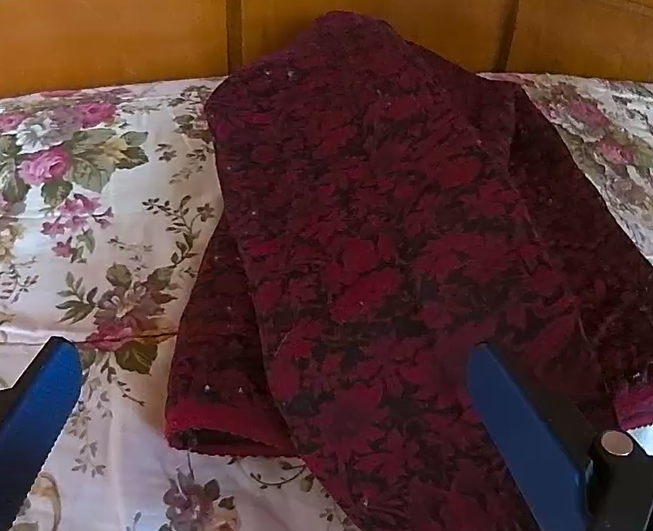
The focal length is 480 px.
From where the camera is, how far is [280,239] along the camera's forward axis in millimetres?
242

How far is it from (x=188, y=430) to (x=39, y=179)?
0.928 feet

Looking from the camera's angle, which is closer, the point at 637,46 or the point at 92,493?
the point at 92,493

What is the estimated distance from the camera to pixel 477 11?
0.588 metres

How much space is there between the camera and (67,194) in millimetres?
347

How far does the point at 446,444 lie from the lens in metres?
0.152

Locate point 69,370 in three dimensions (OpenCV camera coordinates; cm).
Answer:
(-6.0, 2.6, 9.9)

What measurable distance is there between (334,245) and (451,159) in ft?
0.212

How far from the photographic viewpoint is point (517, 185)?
389 mm

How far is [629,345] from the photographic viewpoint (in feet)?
0.823

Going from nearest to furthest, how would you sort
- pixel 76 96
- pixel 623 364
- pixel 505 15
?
1. pixel 623 364
2. pixel 76 96
3. pixel 505 15

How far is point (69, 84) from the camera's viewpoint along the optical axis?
21.06 inches

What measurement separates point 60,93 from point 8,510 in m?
0.568

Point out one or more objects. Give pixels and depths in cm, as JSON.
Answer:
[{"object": "dark red patterned garment", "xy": [398, 267], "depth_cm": 18.6}]

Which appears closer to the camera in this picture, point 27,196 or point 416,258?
point 416,258

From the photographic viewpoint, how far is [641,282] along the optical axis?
291 mm

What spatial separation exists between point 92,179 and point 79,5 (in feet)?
0.950

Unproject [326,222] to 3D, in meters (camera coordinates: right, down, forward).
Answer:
(0.000, -0.020, 0.227)
